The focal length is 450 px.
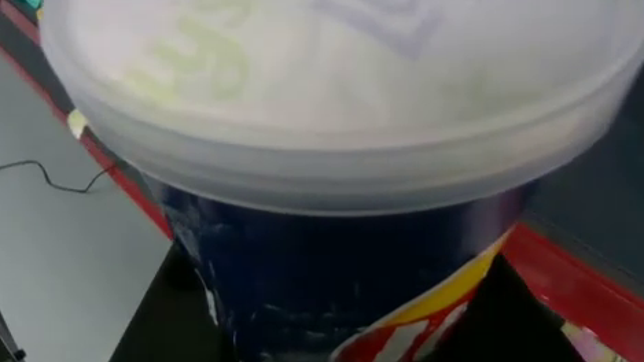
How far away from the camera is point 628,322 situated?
0.266 metres

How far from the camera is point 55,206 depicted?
1.341m

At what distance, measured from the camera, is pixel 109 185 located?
53.82 inches

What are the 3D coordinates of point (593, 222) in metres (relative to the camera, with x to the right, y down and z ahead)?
(0.161, 0.025, 0.282)

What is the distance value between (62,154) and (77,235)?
32.9 centimetres

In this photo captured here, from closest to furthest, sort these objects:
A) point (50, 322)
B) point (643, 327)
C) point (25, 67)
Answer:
1. point (643, 327)
2. point (50, 322)
3. point (25, 67)

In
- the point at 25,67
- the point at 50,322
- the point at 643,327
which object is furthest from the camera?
the point at 25,67

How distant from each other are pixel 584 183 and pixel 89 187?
4.583 feet

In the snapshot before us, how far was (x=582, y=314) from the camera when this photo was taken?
28.0 cm

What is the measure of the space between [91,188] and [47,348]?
1.590 ft

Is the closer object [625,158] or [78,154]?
[625,158]

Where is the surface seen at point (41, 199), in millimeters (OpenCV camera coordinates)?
(-893, 60, 1354)

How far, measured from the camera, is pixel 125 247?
125.7 centimetres

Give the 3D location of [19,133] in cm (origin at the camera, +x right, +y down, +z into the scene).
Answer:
(-106.8, -16.7, 148.9)

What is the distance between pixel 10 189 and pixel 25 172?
0.074m

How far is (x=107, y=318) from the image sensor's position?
1155 mm

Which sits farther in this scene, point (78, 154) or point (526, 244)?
point (78, 154)

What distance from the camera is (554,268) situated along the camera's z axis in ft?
0.926

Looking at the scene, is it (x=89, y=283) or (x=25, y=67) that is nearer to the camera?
(x=89, y=283)

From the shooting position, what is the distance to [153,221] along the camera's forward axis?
129.2 centimetres

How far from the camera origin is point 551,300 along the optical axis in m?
0.294

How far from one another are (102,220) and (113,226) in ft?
0.156

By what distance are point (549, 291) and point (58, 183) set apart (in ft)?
4.847
